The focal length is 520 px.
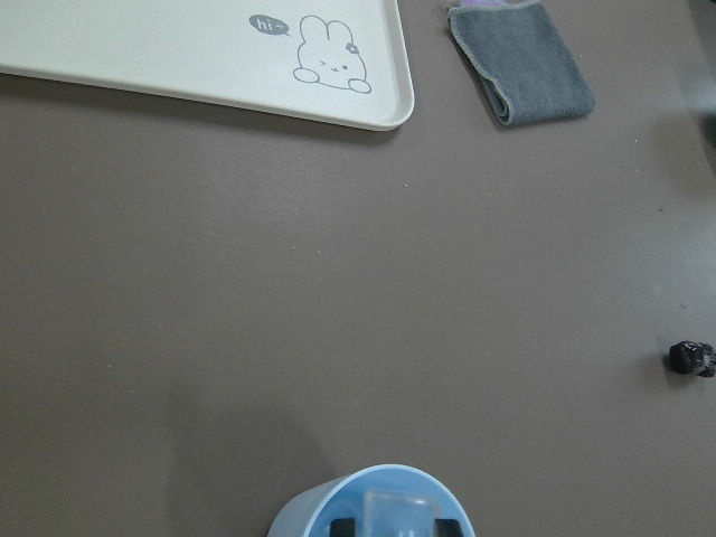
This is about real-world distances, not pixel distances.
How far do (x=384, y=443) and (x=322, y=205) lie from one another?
15.0 cm

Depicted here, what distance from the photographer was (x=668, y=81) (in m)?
0.579

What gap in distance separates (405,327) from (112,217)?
0.591 ft

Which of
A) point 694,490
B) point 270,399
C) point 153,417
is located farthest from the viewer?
point 694,490

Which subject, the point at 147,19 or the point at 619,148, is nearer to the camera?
the point at 147,19

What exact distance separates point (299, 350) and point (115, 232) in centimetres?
11.7

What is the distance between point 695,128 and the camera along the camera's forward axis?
0.567 metres

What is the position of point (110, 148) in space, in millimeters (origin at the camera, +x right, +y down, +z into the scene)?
(-138, -69, 289)

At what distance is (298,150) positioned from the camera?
0.341 meters

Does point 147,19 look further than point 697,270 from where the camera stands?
No

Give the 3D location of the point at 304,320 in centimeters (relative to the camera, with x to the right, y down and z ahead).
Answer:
(-3.1, 2.8, 30.2)

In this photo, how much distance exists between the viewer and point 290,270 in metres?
0.309

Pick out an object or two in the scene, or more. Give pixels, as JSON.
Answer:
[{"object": "clear ice cube", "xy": [396, 505]}]

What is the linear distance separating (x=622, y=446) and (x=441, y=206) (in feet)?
0.699

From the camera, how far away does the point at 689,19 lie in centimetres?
66.1

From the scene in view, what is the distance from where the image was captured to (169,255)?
0.282m

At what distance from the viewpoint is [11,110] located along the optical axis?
27.4cm

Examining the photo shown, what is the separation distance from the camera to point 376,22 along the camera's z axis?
16.23 inches
